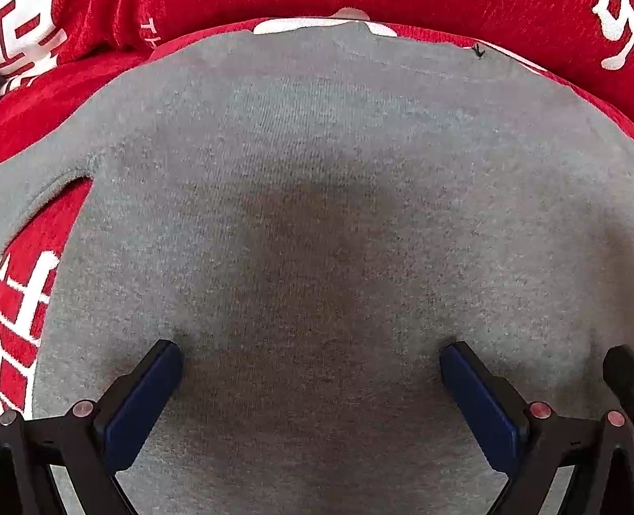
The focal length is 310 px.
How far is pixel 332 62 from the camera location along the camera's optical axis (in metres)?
0.195

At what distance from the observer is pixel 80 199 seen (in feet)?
0.515

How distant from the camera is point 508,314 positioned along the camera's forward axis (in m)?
0.116

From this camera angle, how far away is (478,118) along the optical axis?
0.548 feet

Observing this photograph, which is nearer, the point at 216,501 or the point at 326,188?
the point at 216,501

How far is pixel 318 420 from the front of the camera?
0.340 feet

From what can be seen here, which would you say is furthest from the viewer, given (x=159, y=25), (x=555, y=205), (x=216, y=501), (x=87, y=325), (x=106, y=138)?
(x=159, y=25)

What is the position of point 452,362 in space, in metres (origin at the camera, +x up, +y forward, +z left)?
(-0.037, 0.100, -0.049)

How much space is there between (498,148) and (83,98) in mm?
411

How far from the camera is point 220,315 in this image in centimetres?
12.0

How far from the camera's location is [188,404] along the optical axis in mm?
105

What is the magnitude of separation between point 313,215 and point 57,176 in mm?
170

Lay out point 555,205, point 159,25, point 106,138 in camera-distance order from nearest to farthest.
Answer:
point 555,205 → point 106,138 → point 159,25

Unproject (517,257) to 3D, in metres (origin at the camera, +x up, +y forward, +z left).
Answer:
(0.000, 0.126, -0.095)

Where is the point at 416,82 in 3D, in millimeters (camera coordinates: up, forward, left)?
(120, 183, -69)

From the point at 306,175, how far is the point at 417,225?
0.057 m

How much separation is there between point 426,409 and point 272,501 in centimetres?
6.9

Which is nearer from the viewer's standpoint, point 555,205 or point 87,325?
point 87,325

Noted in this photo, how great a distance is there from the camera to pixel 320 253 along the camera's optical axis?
0.130m

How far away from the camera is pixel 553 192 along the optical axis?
0.143 m

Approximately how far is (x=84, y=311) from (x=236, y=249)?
8.3cm

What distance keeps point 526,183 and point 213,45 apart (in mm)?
262

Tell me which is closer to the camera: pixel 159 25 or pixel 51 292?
pixel 51 292
